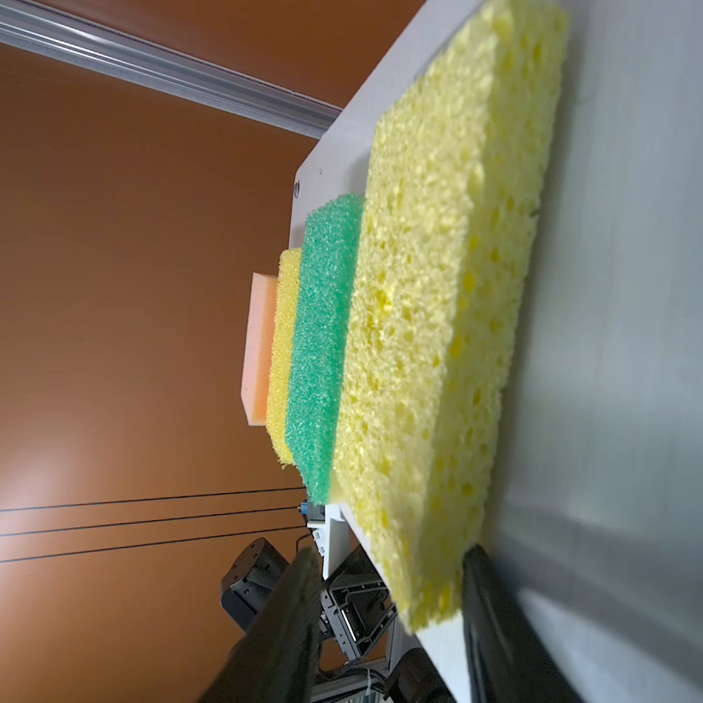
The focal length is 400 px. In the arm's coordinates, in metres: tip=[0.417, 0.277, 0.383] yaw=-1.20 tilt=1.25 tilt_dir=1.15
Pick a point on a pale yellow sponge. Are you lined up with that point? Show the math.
Pale yellow sponge: pixel (463, 137)
Spot straight below the gripper: (470, 554)
Error right in the image ≈ 0.039 m
Error up in the image ≈ 0.084 m
Image right, in the arm's axes = (cos(yaw), sin(yaw)) = (cos(-1.20), sin(-1.20)) = (0.362, -0.932)
Image up, in the arm's axes = (-sin(yaw), cos(yaw)) = (0.932, 0.362)
Move = error right · image right + error up · image up = 0.039 · (0.362, -0.932) + 0.084 · (0.932, 0.362) = (0.092, -0.006) m
New position = tip + move = (0.417, 0.277) + (0.092, -0.006) = (0.509, 0.271) m
Length of the move = √(0.092² + (-0.006)²) = 0.092 m
Lined up (within 0.02 m)? 0.092 ≥ 0.02, so no
